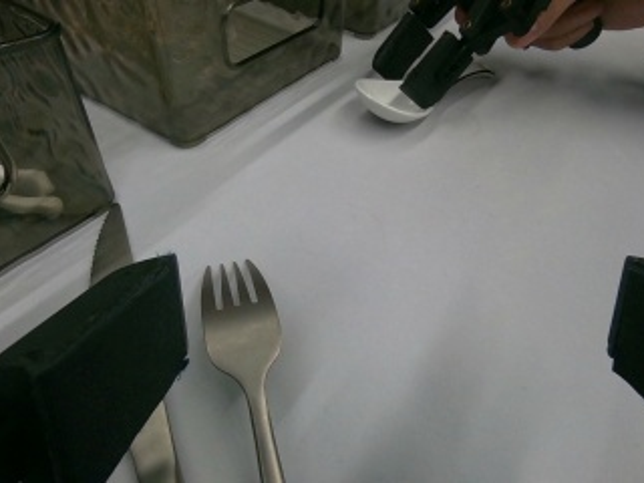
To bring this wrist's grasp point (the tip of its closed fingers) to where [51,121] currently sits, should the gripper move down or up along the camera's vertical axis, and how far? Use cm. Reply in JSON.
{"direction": "up", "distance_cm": 5.1}

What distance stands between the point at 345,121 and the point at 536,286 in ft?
0.477

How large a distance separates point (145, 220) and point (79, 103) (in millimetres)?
54

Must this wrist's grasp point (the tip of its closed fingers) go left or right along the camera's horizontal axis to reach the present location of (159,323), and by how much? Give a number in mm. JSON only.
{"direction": "left", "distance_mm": 46}

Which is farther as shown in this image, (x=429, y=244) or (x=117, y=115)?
(x=117, y=115)

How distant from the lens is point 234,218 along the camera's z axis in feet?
0.675

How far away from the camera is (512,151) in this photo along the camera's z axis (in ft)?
0.833

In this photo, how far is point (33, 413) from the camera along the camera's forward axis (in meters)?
0.053

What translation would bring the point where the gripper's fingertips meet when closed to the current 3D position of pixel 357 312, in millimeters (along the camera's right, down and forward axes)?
(-5, 21, 62)

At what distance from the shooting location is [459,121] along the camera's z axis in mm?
272

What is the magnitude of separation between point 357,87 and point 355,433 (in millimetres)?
192

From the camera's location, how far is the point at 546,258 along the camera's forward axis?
19.9 centimetres

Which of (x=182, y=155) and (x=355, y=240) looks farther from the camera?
(x=182, y=155)

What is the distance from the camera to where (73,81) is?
167mm

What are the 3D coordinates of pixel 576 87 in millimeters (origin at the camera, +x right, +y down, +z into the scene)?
(193, -117, 314)

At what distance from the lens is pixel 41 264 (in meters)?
0.182

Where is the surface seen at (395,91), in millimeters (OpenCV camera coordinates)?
(46, -93, 268)

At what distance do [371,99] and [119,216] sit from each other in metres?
0.146

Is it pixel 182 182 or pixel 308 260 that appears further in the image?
pixel 182 182

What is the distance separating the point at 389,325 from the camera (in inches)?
6.72

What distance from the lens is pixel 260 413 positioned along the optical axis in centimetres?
13.2

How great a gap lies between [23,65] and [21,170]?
0.036 m

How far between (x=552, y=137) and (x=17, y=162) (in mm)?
278

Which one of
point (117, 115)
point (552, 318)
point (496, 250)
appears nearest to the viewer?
point (552, 318)

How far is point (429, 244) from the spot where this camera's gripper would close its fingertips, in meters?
0.094

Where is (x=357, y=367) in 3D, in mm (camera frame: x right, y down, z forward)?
(13, 46, 158)

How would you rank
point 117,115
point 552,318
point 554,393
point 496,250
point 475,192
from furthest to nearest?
point 117,115 > point 475,192 > point 496,250 > point 552,318 > point 554,393
